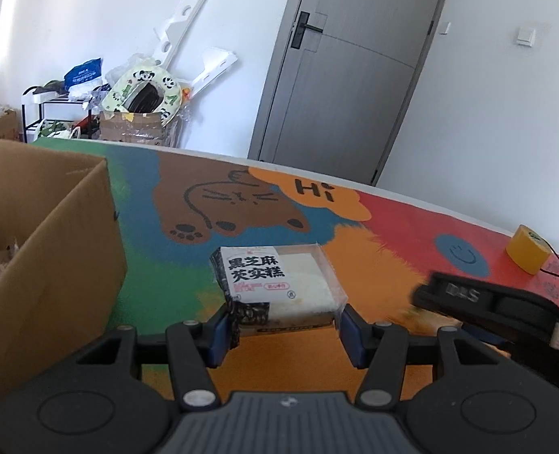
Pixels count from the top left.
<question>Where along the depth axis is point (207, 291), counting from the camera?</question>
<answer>0.21 metres</answer>
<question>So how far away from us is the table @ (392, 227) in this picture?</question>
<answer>0.36 metres</answer>
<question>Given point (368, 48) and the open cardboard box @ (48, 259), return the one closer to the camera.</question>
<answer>the open cardboard box @ (48, 259)</answer>
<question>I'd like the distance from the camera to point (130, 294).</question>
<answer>0.19 metres</answer>
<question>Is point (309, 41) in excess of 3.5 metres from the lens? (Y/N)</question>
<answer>N</answer>
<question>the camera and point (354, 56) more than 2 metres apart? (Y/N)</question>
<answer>N</answer>
